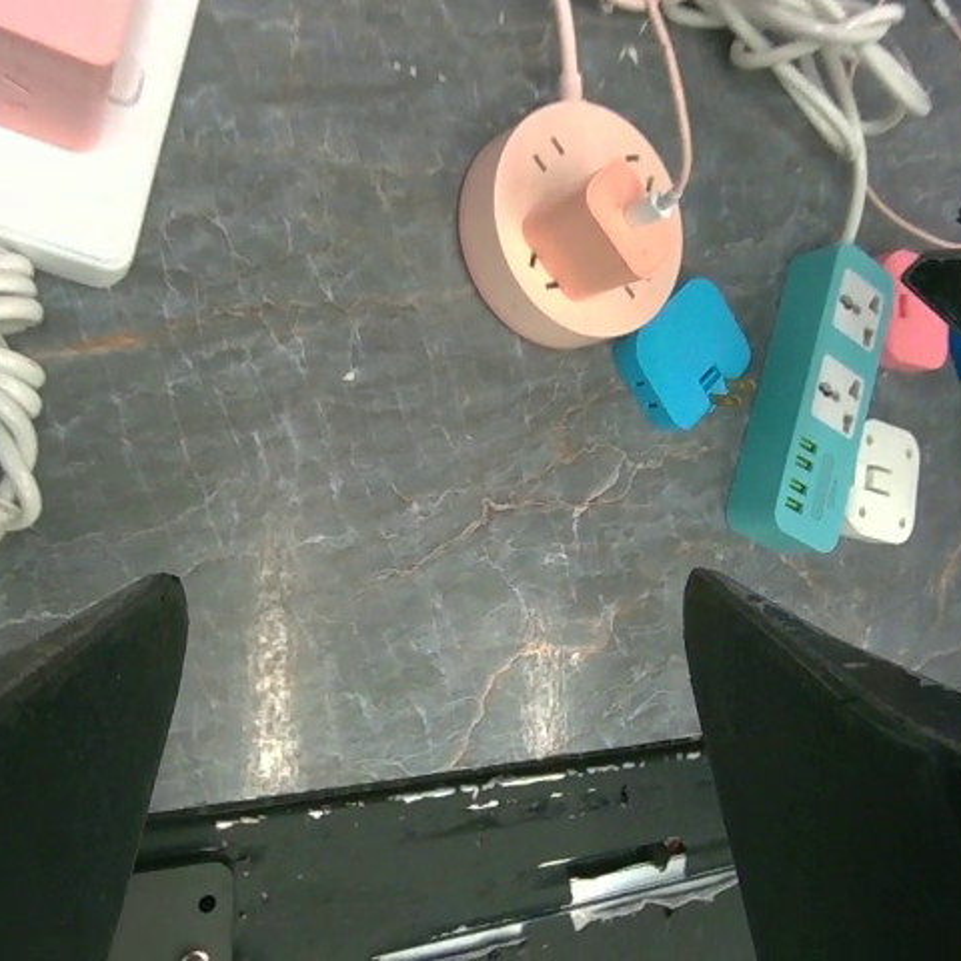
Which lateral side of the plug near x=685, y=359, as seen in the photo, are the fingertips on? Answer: left
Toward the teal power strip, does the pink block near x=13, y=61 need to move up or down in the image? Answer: down
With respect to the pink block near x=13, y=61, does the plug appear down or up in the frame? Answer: down
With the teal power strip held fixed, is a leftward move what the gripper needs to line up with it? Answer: nope
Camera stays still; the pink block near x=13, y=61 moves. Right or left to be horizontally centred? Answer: right
